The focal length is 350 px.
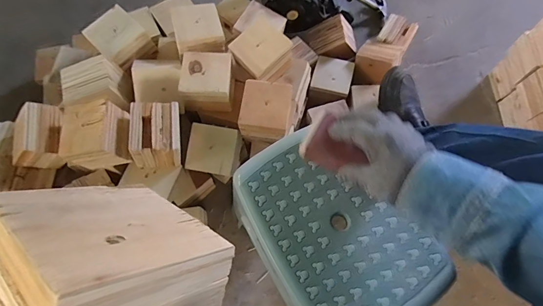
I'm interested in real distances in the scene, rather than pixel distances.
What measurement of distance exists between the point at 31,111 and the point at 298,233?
53.1cm

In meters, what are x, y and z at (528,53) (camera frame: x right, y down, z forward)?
(0.582, -0.226, 0.788)

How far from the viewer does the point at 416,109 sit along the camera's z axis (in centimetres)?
76.3

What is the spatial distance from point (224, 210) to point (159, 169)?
205 millimetres

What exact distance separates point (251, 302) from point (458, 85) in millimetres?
762

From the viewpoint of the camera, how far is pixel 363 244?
48.8 centimetres

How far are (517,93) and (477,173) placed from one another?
61.0cm

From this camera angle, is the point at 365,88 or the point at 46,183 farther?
the point at 365,88

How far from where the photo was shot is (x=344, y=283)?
1.544ft

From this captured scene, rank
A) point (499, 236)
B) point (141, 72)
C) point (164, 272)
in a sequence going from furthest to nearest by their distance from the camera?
point (141, 72), point (499, 236), point (164, 272)

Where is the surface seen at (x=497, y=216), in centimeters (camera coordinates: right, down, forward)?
(21.6, 6.0, 33.2)

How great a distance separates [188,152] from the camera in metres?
0.709

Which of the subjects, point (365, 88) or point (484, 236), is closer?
point (484, 236)

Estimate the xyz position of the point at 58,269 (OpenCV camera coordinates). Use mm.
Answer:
(-78, 42, 127)

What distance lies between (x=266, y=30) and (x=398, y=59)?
13.13 inches

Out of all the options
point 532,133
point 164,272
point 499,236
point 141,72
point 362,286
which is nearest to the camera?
point 164,272

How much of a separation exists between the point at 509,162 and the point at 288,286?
0.373m

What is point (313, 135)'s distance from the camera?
489 millimetres

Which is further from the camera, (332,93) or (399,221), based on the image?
(332,93)

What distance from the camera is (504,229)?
0.327 metres

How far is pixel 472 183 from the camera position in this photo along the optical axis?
0.353 meters

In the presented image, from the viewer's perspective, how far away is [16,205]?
0.547 feet

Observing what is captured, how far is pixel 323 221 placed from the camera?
0.501 meters
